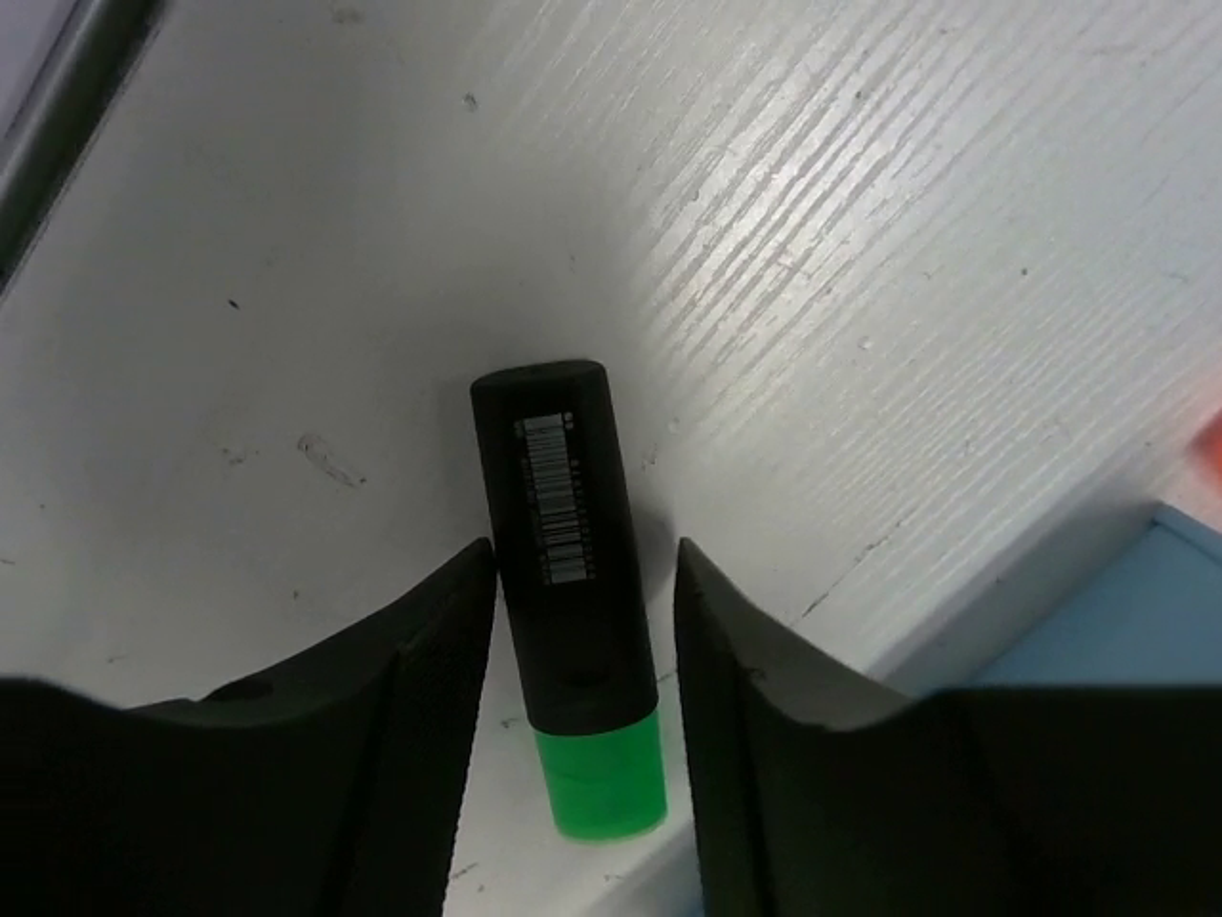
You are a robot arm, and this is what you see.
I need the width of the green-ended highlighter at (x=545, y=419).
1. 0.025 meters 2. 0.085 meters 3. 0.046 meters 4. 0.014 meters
1
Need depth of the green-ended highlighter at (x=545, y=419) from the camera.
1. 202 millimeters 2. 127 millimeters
2
